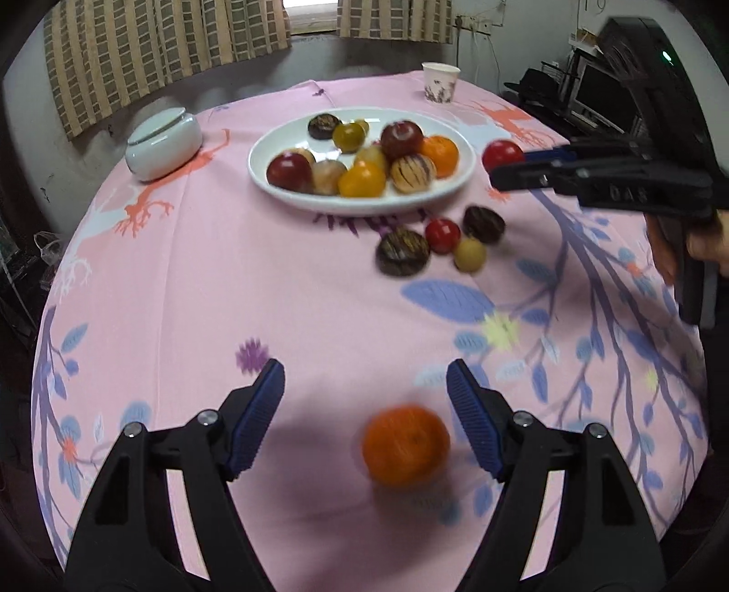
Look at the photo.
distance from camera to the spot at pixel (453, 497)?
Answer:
Approximately 0.121 meters.
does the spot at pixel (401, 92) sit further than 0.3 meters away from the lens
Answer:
Yep.
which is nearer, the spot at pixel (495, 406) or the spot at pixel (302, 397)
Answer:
The spot at pixel (495, 406).
